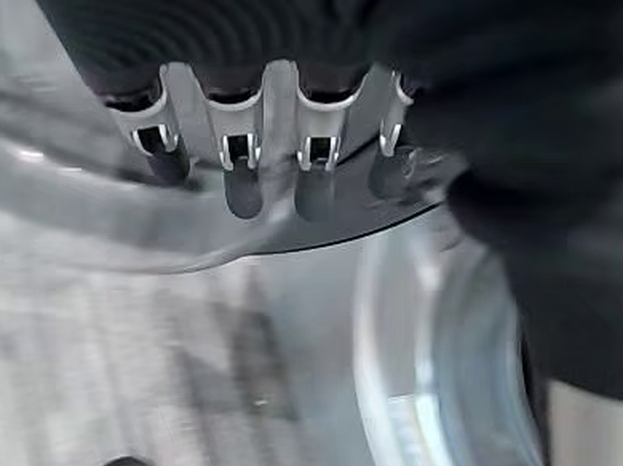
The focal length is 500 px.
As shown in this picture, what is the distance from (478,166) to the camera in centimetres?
7.2

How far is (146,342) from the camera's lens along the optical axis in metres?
0.56

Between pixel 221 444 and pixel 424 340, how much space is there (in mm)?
302

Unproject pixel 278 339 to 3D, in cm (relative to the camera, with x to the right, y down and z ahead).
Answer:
(-3.9, 12.8, 58.6)

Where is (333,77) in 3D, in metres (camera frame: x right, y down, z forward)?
(0.004, -0.034, 0.119)

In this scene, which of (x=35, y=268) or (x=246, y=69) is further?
(x=35, y=268)

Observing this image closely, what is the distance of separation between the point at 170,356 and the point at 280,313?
141mm

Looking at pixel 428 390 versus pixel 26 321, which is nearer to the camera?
pixel 428 390

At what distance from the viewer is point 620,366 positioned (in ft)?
0.23

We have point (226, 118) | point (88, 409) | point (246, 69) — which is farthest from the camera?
point (88, 409)

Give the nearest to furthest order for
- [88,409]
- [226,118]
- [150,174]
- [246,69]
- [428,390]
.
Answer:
[246,69]
[226,118]
[150,174]
[428,390]
[88,409]

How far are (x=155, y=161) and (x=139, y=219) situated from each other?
4.55 inches

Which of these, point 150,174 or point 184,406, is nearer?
point 150,174

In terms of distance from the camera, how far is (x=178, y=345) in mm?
578

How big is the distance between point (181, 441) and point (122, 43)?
0.54 meters

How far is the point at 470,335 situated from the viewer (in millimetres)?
377

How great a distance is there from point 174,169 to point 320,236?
0.14 meters

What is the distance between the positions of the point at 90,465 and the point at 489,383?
15.98 inches

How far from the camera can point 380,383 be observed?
426 millimetres

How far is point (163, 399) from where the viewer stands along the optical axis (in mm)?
547

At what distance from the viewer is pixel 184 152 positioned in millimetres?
167

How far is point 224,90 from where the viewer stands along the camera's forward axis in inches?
4.78

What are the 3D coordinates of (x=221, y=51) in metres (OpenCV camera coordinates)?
(-0.016, -0.031, 0.090)
